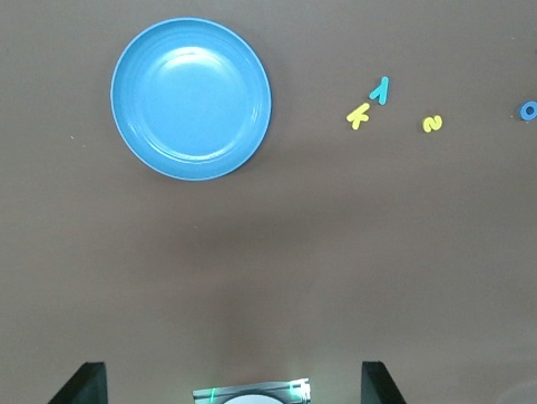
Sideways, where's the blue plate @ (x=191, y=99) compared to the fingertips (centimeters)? Left by 8.2 centimeters.
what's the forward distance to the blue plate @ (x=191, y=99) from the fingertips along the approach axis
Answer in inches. 15.9 inches.
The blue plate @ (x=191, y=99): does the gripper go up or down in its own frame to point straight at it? Up.
